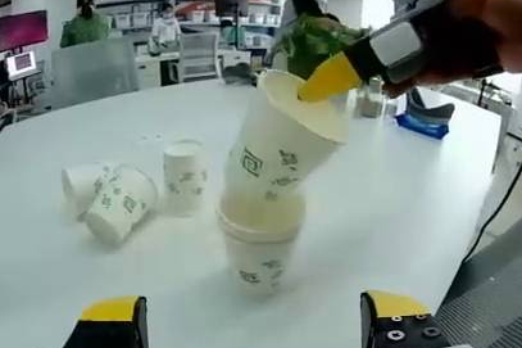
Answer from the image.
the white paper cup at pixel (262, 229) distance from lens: 20 centimetres
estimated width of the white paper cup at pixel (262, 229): 5 centimetres
